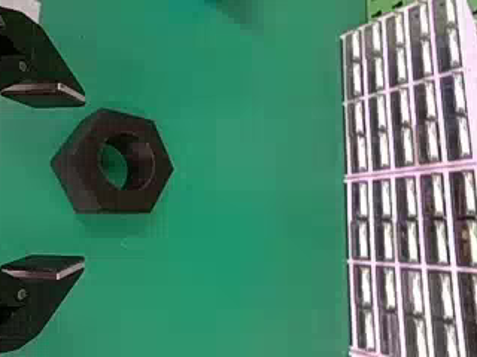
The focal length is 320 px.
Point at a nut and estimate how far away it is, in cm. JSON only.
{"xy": [81, 179], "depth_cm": 24.8}
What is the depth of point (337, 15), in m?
0.72
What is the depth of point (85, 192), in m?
0.25
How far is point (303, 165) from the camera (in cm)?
56.4
